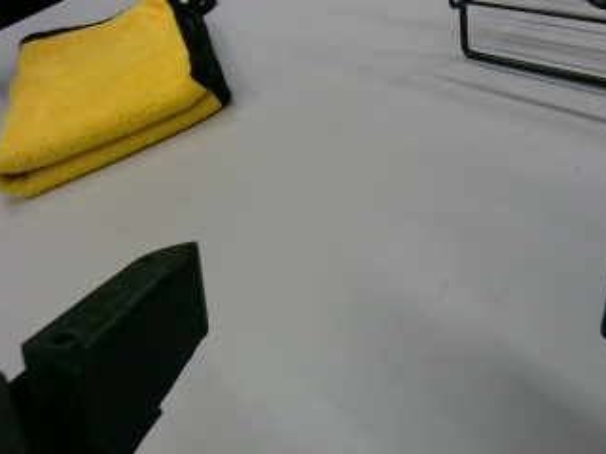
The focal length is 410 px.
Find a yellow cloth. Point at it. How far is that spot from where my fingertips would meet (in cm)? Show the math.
Where the fingertips would meet: at (397, 250), depth ≈ 11.2 cm
Yellow cloth: at (97, 97), depth ≈ 27.6 cm
Forward = object depth - fingertip depth = 27.6 - 11.2 = 16.4 cm
Right of the fingertips ≈ -19.0 cm
Down from the fingertips ≈ -9.4 cm
Straight-line distance = sqrt(forward^2 + right^2 + down^2) = sqrt(16.4^2 + (-19.0)^2 + (-9.4)^2) = 26.8 cm
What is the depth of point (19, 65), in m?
0.334
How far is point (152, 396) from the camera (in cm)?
7.1
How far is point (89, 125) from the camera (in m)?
0.246
